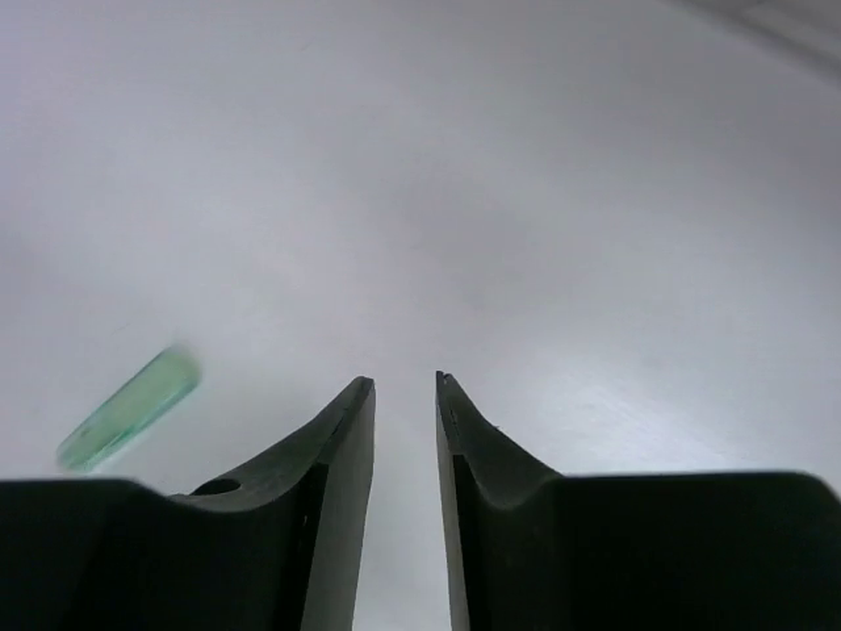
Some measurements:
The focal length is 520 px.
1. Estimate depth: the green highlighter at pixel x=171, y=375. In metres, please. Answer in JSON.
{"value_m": 0.283}
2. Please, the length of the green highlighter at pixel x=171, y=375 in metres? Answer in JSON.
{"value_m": 0.087}
